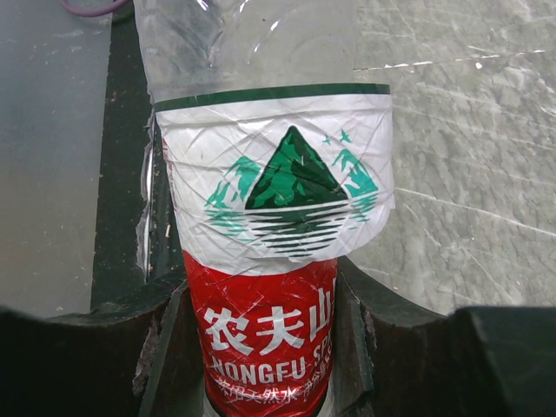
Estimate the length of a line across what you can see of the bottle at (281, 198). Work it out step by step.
Actual size ≈ 5.2 cm
Edges: (176, 217), (392, 180)
Apparent size = sqrt((392 - 176)^2 + (217 - 180)^2) = 219 px
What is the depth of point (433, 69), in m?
0.325
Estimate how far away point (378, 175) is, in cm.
7.7
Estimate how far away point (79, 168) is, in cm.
33.9
